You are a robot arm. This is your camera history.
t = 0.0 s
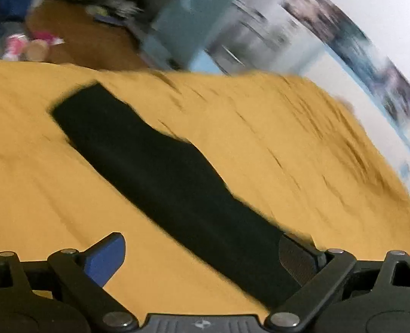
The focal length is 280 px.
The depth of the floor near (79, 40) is 1.51 m.
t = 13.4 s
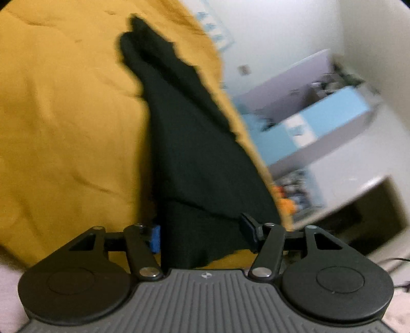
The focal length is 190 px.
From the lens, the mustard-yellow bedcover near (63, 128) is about 0.10 m away.
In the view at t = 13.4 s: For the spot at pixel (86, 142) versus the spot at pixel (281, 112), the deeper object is the spot at pixel (281, 112).
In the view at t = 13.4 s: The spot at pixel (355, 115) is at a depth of 1.62 m.
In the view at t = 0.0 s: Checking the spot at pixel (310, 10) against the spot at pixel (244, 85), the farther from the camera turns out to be the spot at pixel (310, 10).
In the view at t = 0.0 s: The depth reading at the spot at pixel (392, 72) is 1.60 m.
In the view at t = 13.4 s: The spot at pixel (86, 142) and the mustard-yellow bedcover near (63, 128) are 0.02 m apart.
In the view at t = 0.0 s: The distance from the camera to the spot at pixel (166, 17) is 1.18 m.
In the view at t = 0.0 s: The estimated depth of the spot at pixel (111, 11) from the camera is 1.94 m.
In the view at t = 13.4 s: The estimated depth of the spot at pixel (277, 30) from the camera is 1.79 m.
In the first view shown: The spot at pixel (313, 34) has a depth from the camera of 1.78 m.
